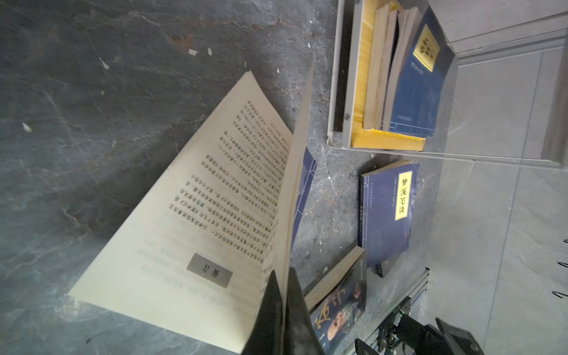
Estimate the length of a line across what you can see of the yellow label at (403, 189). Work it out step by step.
True size ~ 9.1 cm
Endpoints: (401, 218), (405, 172)
Apparent size = sqrt((405 - 401)**2 + (218 - 172)**2) = 46 px
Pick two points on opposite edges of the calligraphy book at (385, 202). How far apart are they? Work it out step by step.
True size ~ 19.2 cm
Endpoints: (378, 265), (390, 164)
Apparent size = sqrt((390 - 378)**2 + (265 - 164)**2) = 102 px
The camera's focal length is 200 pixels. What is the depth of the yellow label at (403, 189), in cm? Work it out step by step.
Depth = focal length * true size / apparent size = 200 * 9.1 / 46 = 39.6 cm
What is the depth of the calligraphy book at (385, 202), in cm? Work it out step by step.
Depth = focal length * true size / apparent size = 200 * 19.2 / 102 = 37.6 cm
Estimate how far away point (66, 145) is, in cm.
12.3
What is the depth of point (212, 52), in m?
0.169
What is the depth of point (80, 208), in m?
0.131
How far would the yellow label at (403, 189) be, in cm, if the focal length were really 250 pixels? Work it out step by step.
Depth = focal length * true size / apparent size = 250 * 9.1 / 46 = 49.5 cm
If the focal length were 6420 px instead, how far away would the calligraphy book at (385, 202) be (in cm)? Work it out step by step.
Depth = focal length * true size / apparent size = 6420 * 19.2 / 102 = 1208.5 cm
